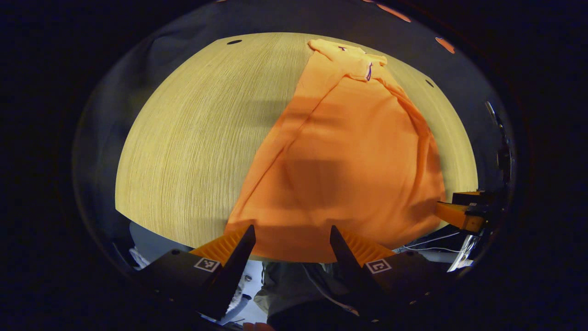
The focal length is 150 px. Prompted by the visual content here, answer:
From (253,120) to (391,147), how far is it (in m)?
0.231

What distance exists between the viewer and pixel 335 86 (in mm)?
237

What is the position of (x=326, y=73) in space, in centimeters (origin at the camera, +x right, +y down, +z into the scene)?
(6.9, -22.9, 24.4)

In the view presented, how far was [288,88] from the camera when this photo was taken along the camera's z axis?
0.232 m

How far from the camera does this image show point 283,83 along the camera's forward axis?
0.768ft

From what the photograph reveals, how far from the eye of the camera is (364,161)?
0.196 m

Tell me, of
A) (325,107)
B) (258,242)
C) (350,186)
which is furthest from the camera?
(325,107)

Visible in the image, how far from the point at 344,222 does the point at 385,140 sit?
16.6 cm

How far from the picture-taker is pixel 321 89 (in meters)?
0.229

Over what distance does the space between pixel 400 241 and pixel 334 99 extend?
0.982 feet

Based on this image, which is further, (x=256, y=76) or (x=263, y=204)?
(x=256, y=76)

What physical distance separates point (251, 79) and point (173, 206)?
11.61 inches

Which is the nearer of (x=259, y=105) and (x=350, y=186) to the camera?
(x=350, y=186)

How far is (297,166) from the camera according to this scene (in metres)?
0.186

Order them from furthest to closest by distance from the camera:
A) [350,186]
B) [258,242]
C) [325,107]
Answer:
[325,107]
[350,186]
[258,242]

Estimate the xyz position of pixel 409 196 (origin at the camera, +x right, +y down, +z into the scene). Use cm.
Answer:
(19.6, 5.3, 18.8)

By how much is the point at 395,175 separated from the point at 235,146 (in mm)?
251

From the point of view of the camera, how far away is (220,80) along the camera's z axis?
22.8cm

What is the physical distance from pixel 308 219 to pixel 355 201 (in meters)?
0.067

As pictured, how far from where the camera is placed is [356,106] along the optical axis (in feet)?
0.736

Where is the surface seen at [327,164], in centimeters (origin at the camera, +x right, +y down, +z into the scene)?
(4.4, -0.7, 19.0)

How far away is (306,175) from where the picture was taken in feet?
0.604

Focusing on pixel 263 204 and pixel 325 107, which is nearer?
pixel 263 204
